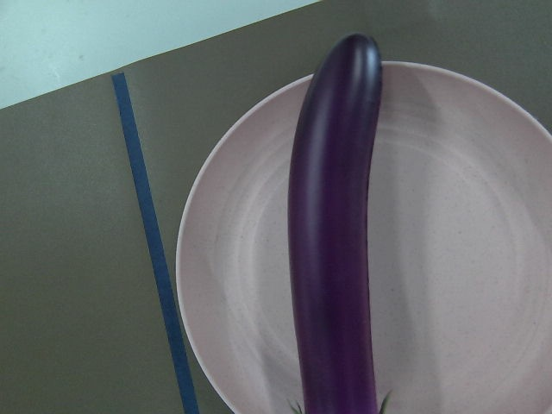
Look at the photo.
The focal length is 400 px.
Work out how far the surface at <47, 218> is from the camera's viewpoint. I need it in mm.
284mm
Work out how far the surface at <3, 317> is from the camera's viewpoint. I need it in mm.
287mm
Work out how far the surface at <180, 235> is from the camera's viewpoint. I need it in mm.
239mm
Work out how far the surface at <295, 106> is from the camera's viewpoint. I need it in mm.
236mm
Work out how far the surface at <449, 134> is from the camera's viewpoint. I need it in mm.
231mm
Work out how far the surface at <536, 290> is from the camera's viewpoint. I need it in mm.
221mm
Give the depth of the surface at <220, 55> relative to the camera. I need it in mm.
270mm
